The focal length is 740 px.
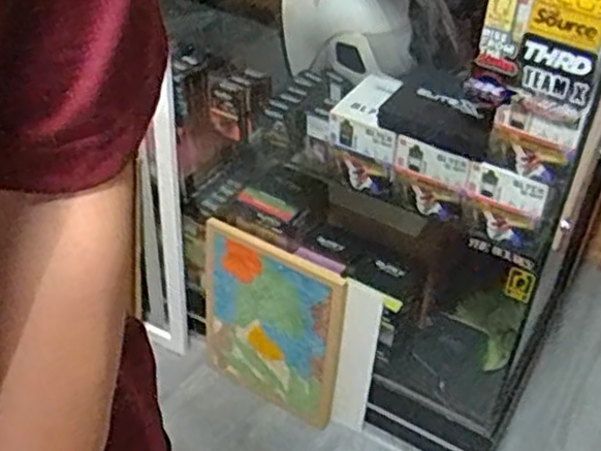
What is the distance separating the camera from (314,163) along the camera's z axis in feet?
3.759

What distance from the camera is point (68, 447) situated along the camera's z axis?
1.201ft

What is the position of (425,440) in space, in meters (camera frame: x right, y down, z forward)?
(0.228, 0.389, 1.339)

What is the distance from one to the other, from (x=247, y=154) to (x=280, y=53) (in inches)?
8.41

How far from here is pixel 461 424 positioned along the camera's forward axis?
1.267m

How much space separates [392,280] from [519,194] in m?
0.365

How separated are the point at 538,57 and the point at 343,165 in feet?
1.134

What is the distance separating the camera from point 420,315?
1.282 m

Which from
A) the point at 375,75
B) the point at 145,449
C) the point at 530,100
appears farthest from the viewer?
the point at 375,75

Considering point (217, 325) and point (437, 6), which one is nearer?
point (437, 6)

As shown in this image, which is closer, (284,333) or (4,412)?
(4,412)

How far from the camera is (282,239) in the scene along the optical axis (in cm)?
124.5

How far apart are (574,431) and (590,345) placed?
0.960 feet

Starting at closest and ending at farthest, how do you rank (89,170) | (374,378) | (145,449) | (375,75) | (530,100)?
(89,170) < (145,449) < (530,100) < (375,75) < (374,378)

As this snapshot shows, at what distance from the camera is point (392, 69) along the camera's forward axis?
1.153m

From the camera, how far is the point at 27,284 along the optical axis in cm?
34.4

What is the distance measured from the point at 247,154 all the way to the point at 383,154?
393mm

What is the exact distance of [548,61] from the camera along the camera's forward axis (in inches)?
32.13

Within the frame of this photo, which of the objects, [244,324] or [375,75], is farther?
[244,324]

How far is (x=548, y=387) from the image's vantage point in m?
1.501

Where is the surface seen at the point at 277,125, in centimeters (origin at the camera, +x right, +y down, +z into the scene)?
(-3.4, -14.9, 109.5)

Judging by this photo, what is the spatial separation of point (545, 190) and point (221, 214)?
0.590 meters

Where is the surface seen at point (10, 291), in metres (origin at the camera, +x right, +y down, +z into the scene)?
(-0.131, 0.030, 0.347)
